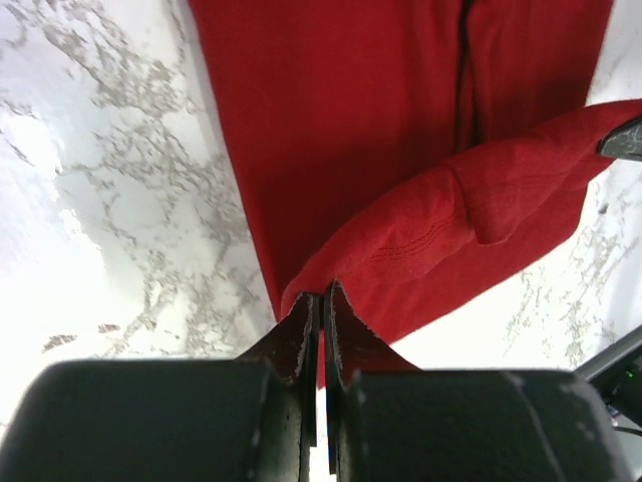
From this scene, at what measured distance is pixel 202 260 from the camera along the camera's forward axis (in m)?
0.192

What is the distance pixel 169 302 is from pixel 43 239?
6.0cm

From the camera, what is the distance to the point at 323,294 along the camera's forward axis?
0.433ft

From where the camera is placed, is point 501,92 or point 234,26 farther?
point 501,92

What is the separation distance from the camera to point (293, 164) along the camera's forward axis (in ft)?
0.602

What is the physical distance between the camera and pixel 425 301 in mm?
245

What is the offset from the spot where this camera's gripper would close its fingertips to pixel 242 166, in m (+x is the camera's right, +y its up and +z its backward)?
(-0.036, 0.052, -0.025)

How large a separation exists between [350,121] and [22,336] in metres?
0.175

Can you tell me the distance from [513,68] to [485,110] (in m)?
0.029

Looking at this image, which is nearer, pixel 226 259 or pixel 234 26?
pixel 234 26

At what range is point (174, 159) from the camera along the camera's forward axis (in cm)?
16.7

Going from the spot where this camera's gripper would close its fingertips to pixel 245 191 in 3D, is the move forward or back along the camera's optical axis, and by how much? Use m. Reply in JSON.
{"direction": "forward", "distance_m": 0.030}

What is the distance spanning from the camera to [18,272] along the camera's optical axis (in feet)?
0.516

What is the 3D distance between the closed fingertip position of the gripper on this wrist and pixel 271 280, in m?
0.060

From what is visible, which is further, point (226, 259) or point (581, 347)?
point (581, 347)

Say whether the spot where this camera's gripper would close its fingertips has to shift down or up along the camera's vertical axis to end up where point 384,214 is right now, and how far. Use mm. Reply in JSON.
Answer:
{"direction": "up", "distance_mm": 30}

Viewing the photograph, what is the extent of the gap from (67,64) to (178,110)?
0.039 meters

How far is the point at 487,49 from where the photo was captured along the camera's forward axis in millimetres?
198

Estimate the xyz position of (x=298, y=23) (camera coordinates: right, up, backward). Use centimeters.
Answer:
(-1.2, 8.9, -15.9)

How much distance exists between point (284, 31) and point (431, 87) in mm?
80

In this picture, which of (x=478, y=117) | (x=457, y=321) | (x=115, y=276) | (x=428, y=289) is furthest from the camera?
(x=457, y=321)

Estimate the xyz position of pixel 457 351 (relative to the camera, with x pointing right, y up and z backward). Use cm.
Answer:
(11.1, -9.3, -33.2)

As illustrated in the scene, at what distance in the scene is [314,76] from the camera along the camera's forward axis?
17.1 cm

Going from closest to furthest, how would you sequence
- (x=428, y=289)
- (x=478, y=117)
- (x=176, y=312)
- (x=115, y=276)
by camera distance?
(x=115, y=276) → (x=176, y=312) → (x=478, y=117) → (x=428, y=289)

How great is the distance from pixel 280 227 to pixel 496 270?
0.527ft

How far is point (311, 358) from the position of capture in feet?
0.262

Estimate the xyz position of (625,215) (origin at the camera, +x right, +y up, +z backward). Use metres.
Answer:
(0.282, 0.026, -0.367)
